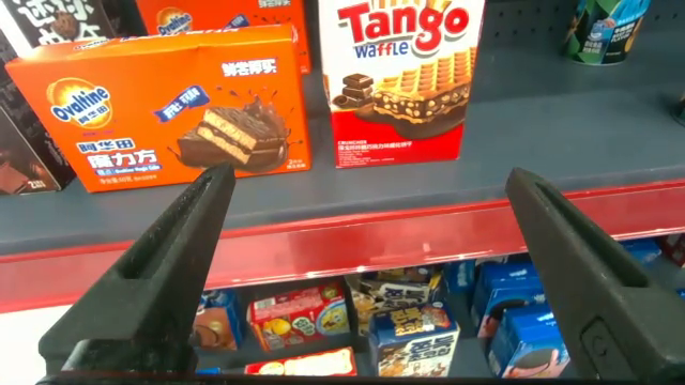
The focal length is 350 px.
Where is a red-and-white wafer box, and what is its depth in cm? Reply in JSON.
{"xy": [401, 80], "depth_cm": 23.5}
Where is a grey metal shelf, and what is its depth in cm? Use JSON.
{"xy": [428, 241], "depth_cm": 25.0}
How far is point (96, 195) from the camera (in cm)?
28.0
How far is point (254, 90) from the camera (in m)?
0.23
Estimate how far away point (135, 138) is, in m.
0.25
